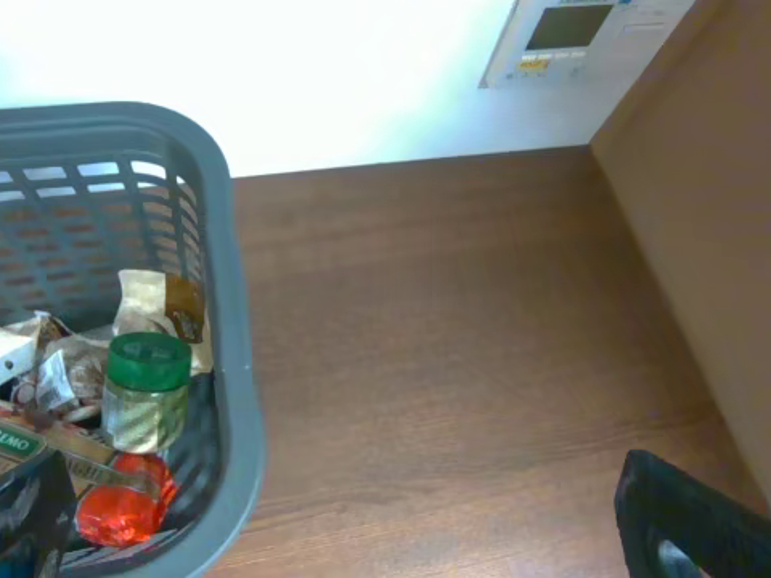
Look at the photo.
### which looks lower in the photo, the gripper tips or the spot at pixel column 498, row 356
The gripper tips are lower in the photo.

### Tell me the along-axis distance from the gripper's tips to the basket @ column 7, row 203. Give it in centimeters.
31.0 centimeters in the pointing direction.

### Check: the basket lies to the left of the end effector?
yes

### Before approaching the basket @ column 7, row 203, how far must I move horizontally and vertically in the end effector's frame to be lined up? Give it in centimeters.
Move 26.3 centimeters left and 3.4 centimeters down.

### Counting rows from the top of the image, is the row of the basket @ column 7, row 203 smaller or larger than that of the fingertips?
The row number is smaller for the basket @ column 7, row 203.

